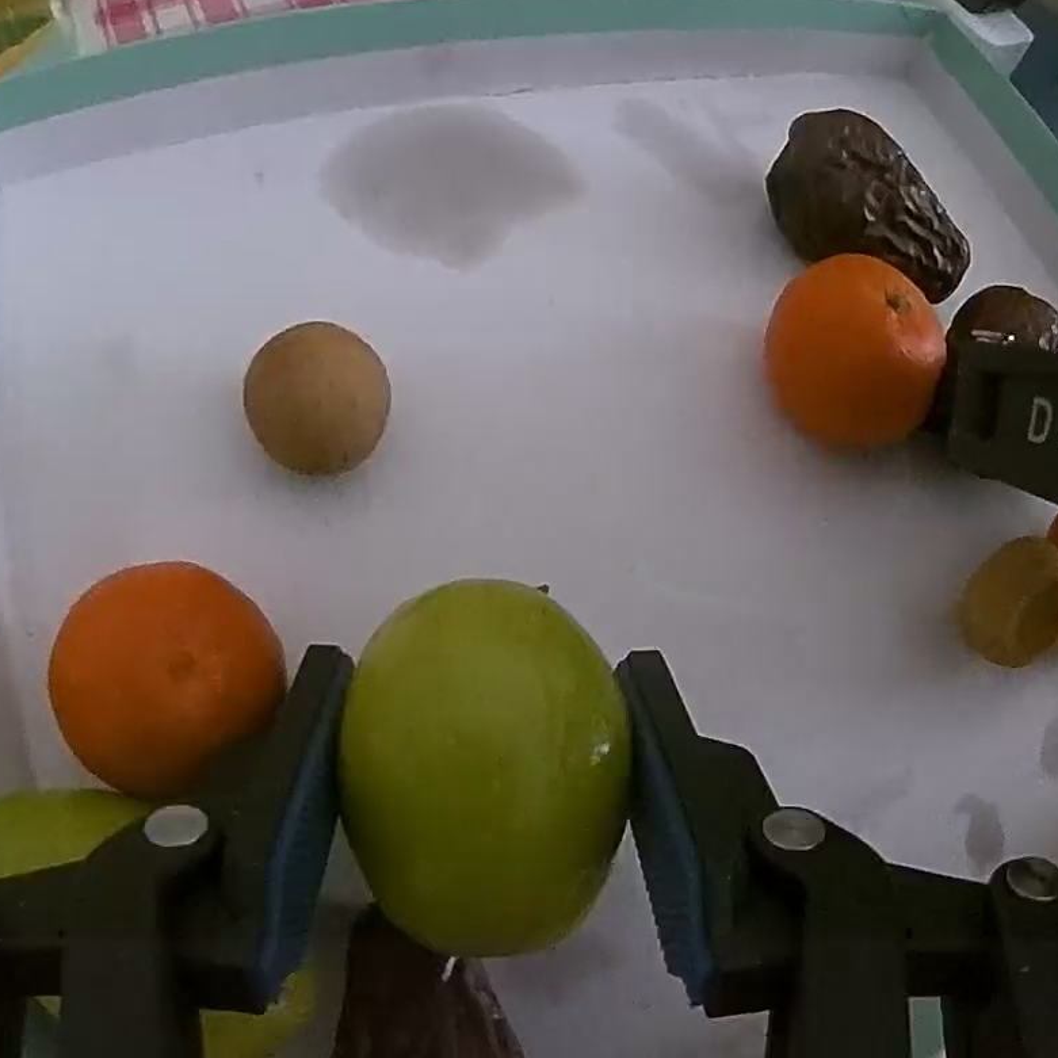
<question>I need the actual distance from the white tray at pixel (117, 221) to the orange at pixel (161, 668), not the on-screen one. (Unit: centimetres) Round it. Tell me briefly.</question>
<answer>11 centimeters</answer>
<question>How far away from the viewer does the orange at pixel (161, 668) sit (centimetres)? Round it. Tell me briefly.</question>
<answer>Looks like 10 centimeters.</answer>
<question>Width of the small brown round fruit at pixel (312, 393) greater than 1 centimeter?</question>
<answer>Yes</answer>
